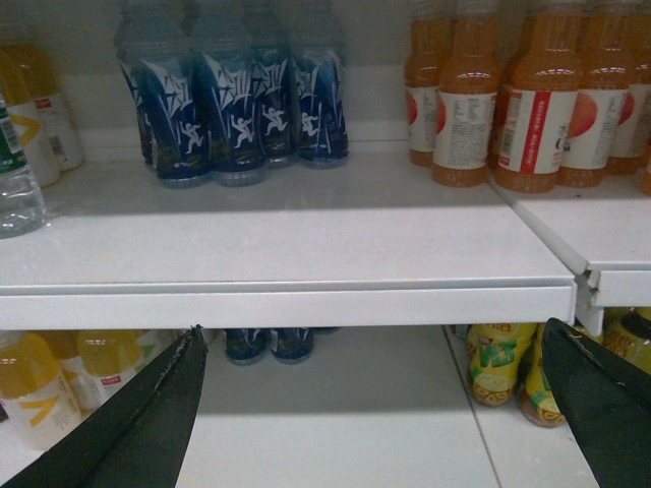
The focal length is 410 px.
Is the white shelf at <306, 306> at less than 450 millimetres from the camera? yes
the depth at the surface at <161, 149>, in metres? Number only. 0.482
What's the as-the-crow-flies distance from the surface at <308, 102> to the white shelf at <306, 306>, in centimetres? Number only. 30.1
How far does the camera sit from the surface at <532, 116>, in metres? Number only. 0.405
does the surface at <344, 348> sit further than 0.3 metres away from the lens yes
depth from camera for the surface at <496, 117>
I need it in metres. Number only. 0.453
